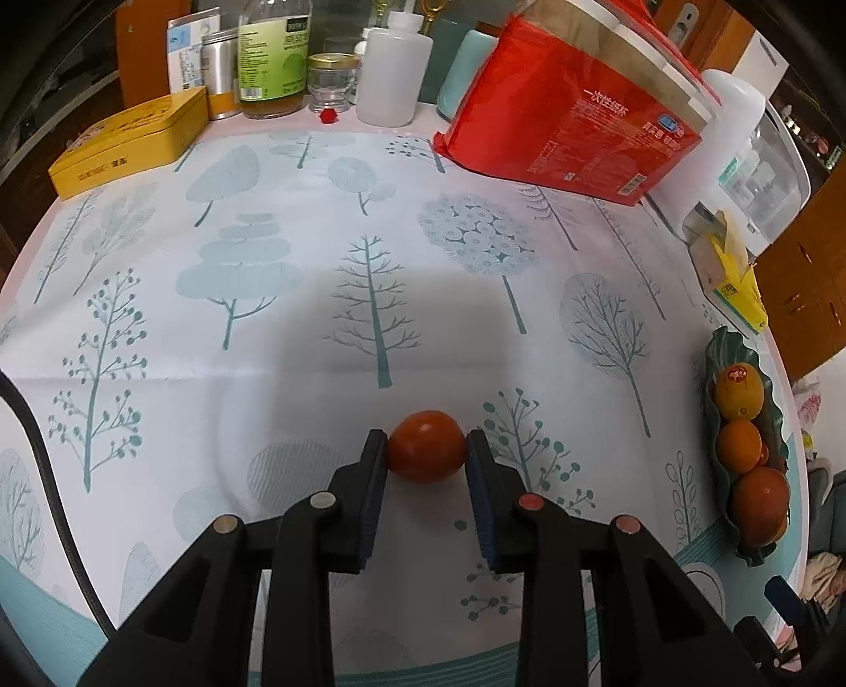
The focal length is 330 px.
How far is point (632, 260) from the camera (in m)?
0.260
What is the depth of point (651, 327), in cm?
22.1
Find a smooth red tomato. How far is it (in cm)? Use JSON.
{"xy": [427, 449], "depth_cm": 11.2}
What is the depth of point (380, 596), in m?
0.107
